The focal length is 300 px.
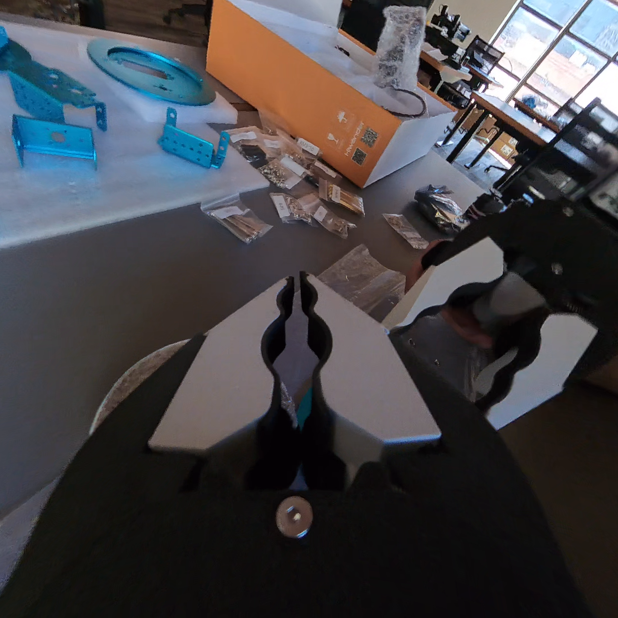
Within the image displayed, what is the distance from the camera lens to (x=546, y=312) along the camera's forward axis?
0.624 feet

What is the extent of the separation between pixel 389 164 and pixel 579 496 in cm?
40.2

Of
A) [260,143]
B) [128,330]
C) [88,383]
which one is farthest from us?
[260,143]

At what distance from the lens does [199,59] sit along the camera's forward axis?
0.44 metres

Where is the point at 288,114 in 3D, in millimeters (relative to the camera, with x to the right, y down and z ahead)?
(-27, -253, 391)

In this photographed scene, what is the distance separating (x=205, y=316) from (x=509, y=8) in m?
6.78

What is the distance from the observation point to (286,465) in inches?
6.30

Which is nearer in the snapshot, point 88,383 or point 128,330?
point 88,383

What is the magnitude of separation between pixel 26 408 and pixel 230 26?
466mm

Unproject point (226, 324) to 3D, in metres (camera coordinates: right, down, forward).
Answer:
(-0.027, 0.005, 0.099)

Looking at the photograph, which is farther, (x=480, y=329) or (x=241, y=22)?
(x=241, y=22)

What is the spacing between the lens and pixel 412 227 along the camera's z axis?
15.51 inches

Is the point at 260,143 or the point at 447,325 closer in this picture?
the point at 447,325

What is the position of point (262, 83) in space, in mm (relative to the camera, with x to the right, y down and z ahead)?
(-61, -293, 389)

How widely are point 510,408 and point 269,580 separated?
6.39 inches

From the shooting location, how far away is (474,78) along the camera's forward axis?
3.18 metres

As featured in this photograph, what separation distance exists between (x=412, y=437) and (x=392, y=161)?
43.8 cm

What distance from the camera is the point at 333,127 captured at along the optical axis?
370 mm

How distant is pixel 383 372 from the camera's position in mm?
83

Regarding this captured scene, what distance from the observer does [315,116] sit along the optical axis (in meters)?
0.37

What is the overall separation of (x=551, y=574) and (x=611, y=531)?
0.29m

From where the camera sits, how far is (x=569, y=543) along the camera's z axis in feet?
0.69

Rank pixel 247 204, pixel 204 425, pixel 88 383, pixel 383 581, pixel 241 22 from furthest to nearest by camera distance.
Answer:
pixel 241 22
pixel 247 204
pixel 88 383
pixel 204 425
pixel 383 581
